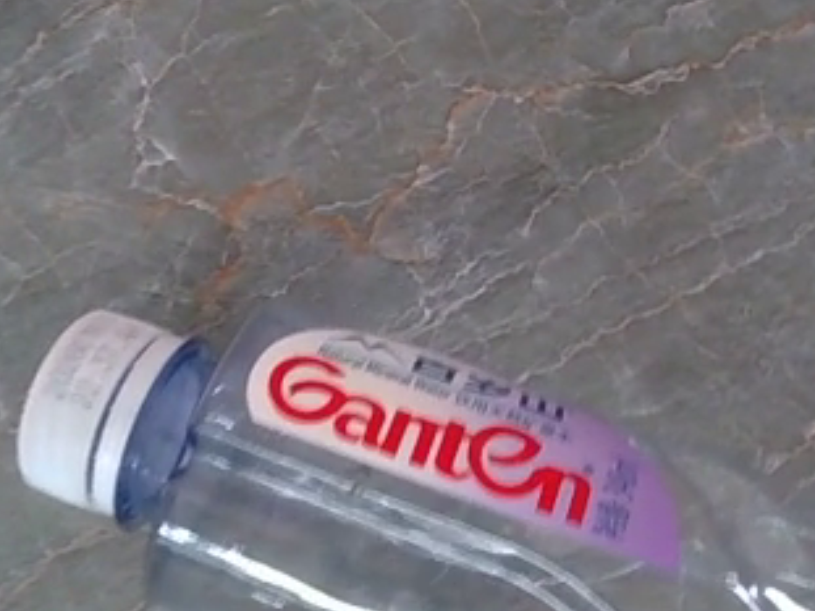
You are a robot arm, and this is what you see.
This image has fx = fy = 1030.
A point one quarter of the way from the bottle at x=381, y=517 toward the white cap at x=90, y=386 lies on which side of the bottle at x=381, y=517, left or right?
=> left
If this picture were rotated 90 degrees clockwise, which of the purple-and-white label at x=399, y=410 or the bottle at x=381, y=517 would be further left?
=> the bottle
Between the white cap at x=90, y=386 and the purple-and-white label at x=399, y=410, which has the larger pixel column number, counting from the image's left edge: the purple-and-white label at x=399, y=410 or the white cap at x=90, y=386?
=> the purple-and-white label
